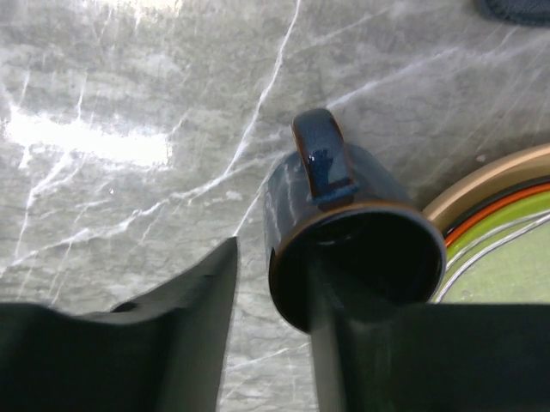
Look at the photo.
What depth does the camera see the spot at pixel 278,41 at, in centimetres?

15.3 centimetres from the camera.

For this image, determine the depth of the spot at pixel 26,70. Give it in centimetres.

Maybe 15.1 centimetres.

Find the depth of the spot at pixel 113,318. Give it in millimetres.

Depth: 62 millimetres.

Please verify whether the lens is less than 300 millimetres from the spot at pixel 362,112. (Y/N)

Y

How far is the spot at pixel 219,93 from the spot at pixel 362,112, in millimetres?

Around 72 millimetres, point to point.

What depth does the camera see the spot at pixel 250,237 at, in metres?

Looks like 0.203 metres.

